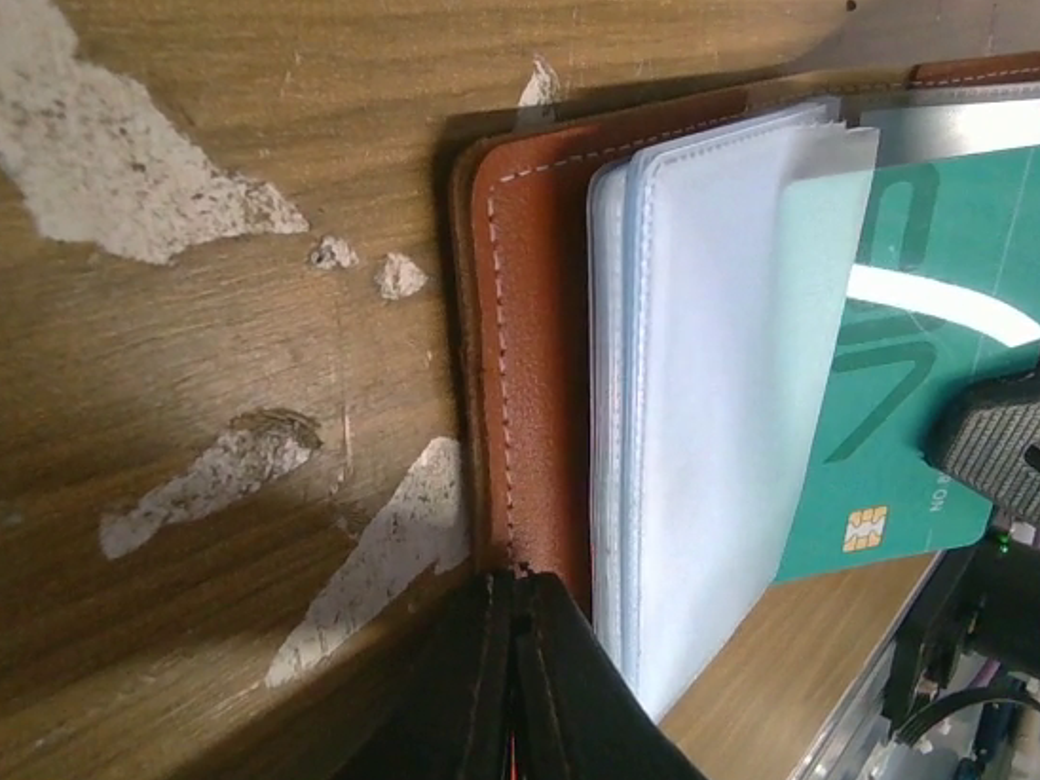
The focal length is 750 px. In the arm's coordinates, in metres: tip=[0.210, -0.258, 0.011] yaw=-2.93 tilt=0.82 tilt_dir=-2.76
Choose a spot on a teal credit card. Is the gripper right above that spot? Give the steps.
Teal credit card: at (982, 222)
Where the gripper would land: (485, 605)
Error right in the picture: about 0.082 m
Error up in the picture: about 0.044 m
Picture right, in the arm's axes = (cos(yaw), sin(yaw)) = (cos(-2.93), sin(-2.93)) = (-0.978, -0.210)
Picture up, in the arm's axes = (-sin(yaw), cos(yaw)) = (0.210, -0.978)
Move = error right * picture right + error up * picture up = 0.082 * (-0.978, -0.210) + 0.044 * (0.210, -0.978) = (-0.071, -0.060) m
Target = tip + move = (0.210, -0.258) + (-0.071, -0.060) = (0.139, -0.318) m
Distance to move = sqrt((-0.071)^2 + (-0.060)^2) = 0.093 m
Lined up (within 0.02 m)? 0.093 >= 0.02, so no
